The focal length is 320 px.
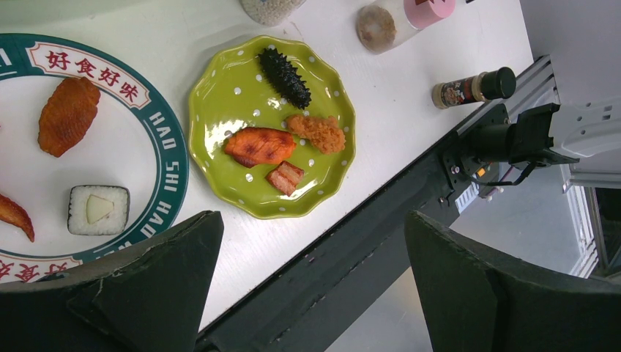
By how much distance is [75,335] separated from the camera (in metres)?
0.061

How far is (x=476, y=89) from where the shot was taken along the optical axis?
431mm

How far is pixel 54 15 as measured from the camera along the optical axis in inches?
10.24

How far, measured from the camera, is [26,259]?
0.825 ft

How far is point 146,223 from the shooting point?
0.956 feet

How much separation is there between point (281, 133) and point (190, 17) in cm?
14.4

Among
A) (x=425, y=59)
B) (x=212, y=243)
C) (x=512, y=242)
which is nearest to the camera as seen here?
(x=212, y=243)

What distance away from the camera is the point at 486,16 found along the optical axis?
55.3 cm

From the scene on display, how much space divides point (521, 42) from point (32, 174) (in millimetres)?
774

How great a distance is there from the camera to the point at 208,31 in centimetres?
32.2

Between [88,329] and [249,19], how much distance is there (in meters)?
0.347

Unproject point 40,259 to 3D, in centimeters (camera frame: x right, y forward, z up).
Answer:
(-22.4, 25.6, -6.6)

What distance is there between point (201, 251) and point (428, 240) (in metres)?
0.087

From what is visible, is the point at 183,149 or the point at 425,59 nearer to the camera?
the point at 183,149

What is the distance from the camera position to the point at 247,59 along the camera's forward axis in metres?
0.332

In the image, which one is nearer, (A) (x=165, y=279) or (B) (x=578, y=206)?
(A) (x=165, y=279)

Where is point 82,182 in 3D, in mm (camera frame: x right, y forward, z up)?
(-201, 272, -2)

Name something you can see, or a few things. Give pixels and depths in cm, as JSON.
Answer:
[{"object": "white plate", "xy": [110, 169], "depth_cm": 28.2}]
